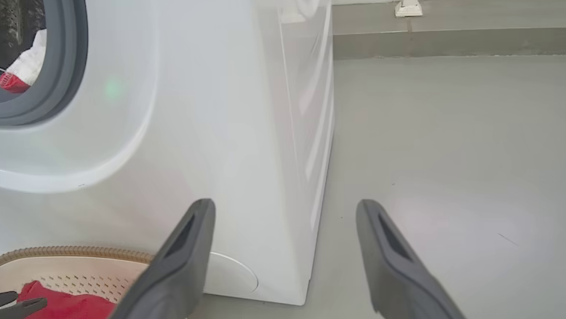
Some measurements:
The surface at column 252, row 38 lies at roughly 8 inches from the camera.
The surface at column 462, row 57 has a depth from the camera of 34 inches.
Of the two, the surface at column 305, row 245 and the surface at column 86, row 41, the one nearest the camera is the surface at column 86, row 41.
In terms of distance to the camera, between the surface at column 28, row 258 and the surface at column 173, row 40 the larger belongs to the surface at column 28, row 258.
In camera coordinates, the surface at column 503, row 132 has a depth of 26 inches.
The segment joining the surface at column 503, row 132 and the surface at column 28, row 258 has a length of 30 inches.
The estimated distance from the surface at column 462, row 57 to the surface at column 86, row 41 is 33 inches.
